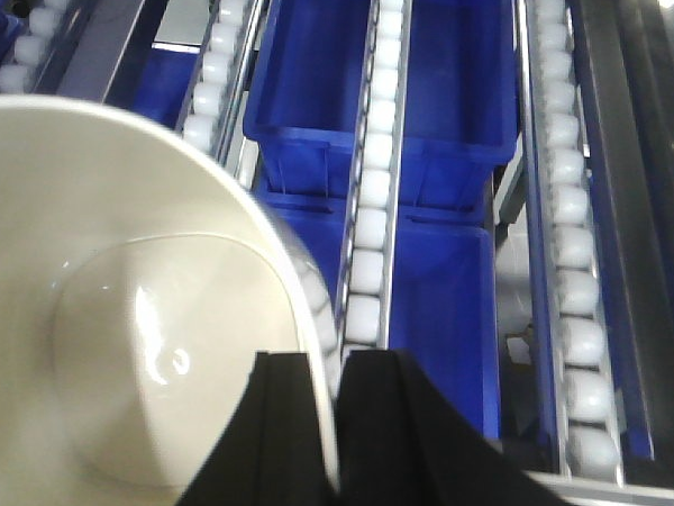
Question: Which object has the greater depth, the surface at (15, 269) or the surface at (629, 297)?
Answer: The surface at (629, 297)

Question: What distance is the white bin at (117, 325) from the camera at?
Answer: 17.7 centimeters

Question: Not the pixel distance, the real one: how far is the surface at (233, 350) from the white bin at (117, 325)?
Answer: 3.7 centimeters

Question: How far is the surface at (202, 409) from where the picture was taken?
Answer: 17.5 centimeters

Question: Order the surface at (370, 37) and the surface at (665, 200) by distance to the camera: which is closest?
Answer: The surface at (665, 200)

